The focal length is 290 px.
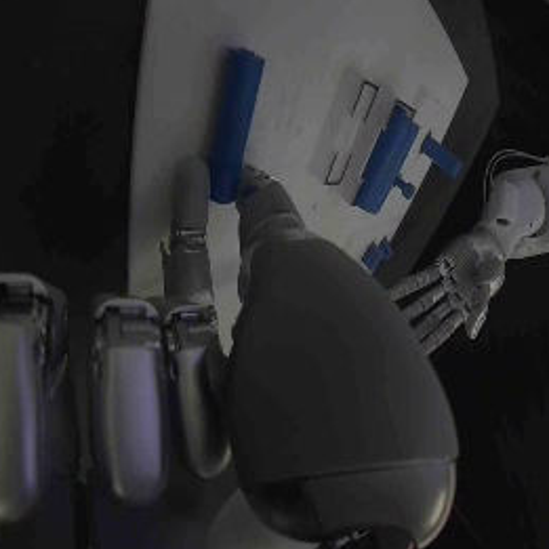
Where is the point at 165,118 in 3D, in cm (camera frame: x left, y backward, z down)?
(4.0, -9.5, -4.8)

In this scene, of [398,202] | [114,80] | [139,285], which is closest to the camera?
[114,80]

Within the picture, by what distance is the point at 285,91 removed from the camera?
127 millimetres

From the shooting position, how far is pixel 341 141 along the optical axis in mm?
164

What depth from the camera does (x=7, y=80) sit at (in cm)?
5.3

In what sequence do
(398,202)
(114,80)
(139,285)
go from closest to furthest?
(114,80) < (139,285) < (398,202)

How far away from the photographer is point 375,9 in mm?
133

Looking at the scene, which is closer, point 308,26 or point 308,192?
point 308,26

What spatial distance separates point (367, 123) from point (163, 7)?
0.132 metres

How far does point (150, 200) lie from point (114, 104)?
0.037 m

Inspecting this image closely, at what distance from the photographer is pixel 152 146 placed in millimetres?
98

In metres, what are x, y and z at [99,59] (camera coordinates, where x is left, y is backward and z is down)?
(0.056, -0.071, -0.057)

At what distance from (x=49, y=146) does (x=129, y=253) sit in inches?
2.18

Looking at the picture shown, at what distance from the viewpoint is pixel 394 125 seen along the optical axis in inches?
6.64

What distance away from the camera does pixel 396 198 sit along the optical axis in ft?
1.031

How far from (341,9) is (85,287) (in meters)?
0.170

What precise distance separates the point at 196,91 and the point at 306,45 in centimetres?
5.9

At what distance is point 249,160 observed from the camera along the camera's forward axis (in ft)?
0.449

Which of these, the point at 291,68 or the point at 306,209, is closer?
the point at 291,68

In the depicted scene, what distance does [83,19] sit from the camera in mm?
60

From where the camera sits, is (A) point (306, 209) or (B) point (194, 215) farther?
(A) point (306, 209)

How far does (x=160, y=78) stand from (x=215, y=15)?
0.091 feet

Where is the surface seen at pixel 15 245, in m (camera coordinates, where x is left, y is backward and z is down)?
(0.101, -0.081, -0.009)
